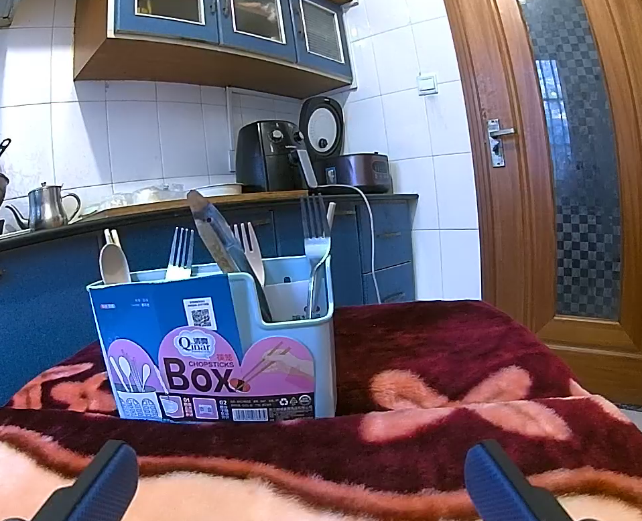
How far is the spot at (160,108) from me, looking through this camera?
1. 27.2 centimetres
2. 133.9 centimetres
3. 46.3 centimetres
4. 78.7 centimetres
2
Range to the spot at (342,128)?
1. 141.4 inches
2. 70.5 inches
2
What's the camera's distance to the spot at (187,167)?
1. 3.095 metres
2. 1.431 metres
2
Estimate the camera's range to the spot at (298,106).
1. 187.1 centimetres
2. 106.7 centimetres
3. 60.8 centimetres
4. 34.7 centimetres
1
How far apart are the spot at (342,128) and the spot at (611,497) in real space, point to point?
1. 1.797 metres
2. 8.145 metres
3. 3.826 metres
1
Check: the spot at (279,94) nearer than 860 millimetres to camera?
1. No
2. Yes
1
